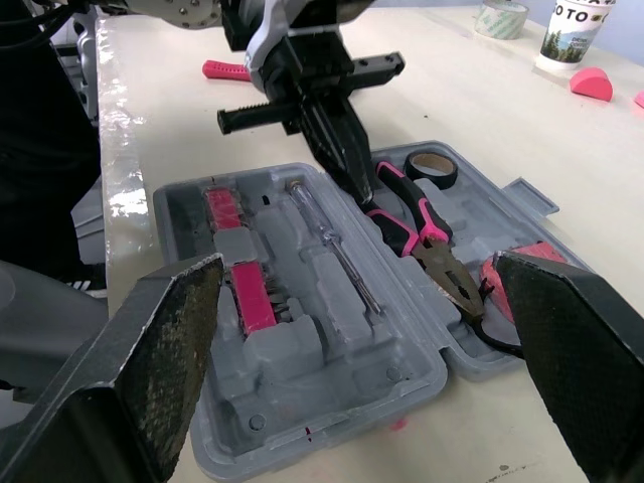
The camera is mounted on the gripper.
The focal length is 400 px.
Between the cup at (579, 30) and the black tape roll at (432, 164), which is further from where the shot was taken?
The cup sits farther back.
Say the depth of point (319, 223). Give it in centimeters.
That's 26.6 cm.
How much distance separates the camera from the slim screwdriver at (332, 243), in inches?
The camera is 10.0 in from the slim screwdriver at (332, 243).
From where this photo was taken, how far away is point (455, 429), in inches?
About 7.3 in from the camera.
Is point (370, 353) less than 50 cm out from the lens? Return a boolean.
true
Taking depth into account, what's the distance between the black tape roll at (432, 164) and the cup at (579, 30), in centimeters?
About 38.2 cm.
